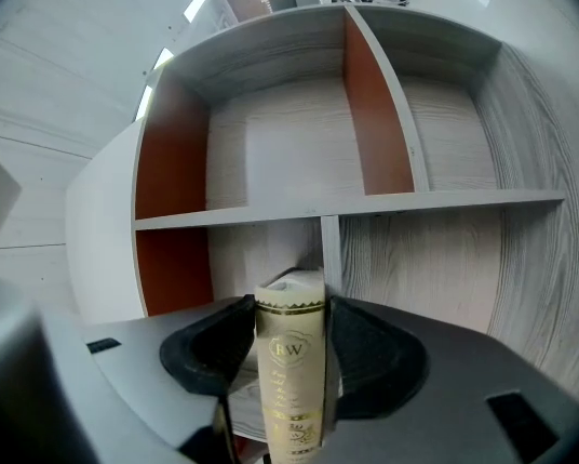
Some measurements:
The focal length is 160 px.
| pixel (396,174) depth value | 116 millimeters |
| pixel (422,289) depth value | 215 millimeters |
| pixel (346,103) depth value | 212 millimeters |
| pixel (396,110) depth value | 90 millimeters |
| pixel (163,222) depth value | 141 millimeters |
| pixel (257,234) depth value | 263 millimeters |
